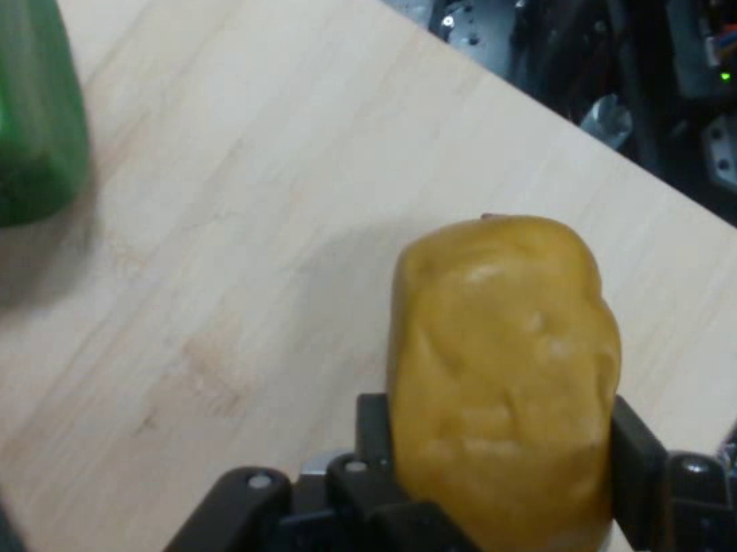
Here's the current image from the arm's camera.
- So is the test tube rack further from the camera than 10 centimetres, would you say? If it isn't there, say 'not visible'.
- not visible
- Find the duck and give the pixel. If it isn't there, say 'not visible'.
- not visible
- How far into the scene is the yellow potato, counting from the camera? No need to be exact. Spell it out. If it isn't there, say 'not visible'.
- Fifteen centimetres
